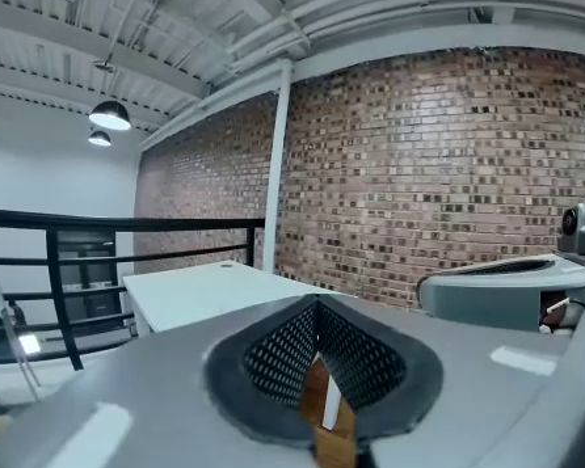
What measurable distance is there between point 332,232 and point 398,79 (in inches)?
52.26

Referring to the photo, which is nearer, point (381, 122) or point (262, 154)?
point (381, 122)

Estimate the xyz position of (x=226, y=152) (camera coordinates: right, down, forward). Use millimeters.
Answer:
(-848, -989, 2309)

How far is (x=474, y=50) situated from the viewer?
0.692 m

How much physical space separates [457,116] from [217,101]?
9.604 ft

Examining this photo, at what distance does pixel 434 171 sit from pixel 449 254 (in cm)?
56.1

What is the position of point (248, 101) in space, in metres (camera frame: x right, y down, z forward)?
(-0.573, -1.570, 2.061)

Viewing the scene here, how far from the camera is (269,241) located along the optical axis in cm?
170.6

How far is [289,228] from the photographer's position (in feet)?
5.856

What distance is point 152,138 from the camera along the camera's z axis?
3.903m

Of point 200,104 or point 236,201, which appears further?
point 200,104

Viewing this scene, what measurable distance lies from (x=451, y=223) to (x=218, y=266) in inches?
56.02

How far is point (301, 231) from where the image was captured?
171.2cm

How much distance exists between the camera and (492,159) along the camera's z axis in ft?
2.675

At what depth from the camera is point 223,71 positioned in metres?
2.246

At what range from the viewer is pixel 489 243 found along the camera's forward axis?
890mm

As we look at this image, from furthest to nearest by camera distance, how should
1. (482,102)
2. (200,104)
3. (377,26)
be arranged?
(200,104), (377,26), (482,102)

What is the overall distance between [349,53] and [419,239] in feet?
5.571

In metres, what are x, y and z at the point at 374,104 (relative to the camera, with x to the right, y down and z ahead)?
(0.617, -0.988, 1.230)

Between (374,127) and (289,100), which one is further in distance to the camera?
(289,100)

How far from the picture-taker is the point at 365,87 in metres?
1.251

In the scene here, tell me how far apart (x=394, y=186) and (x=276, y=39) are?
1.659 metres

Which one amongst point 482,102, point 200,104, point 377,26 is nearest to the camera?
point 482,102
